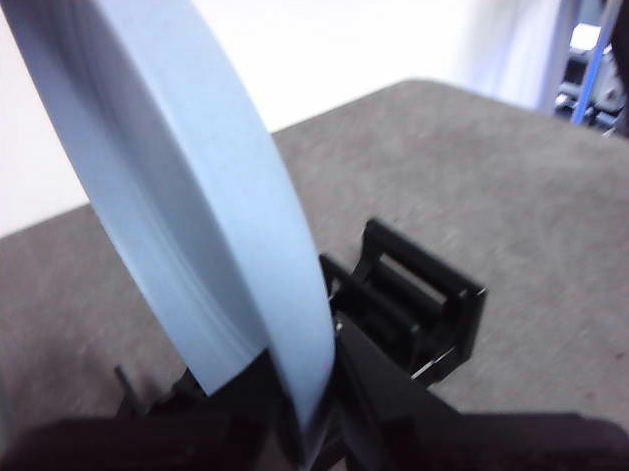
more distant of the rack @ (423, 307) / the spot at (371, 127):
spot at (371, 127)
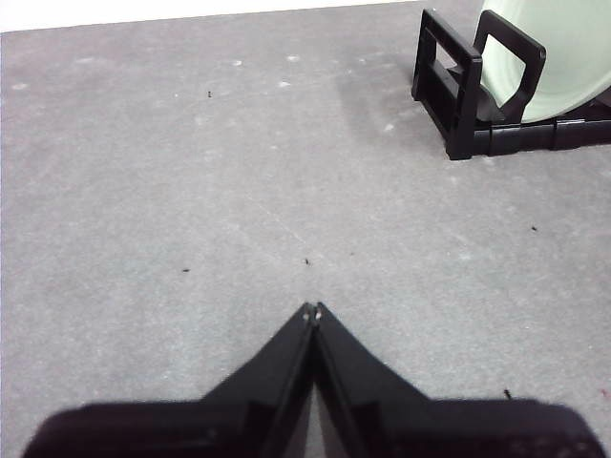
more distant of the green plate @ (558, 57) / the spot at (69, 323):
green plate @ (558, 57)
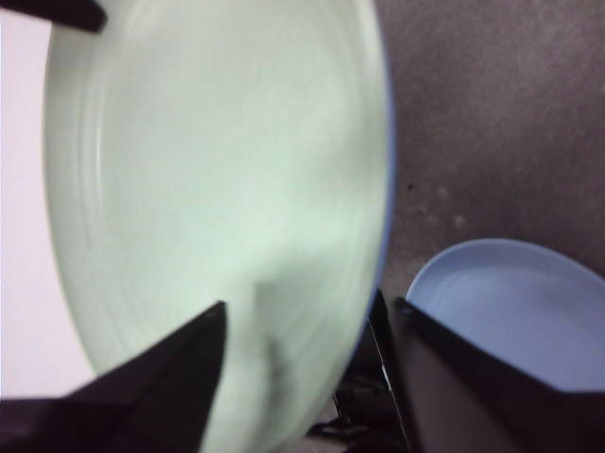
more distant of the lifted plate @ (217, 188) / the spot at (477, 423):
lifted plate @ (217, 188)
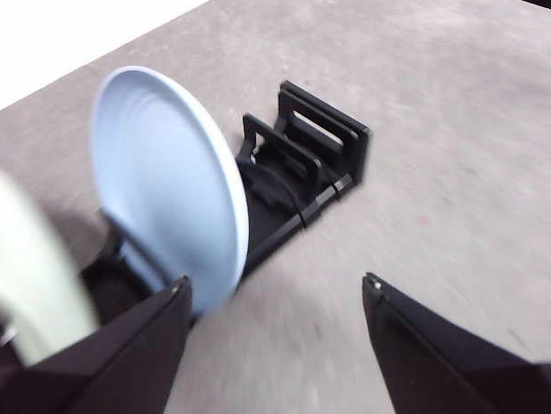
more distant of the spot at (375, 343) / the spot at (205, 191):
spot at (205, 191)
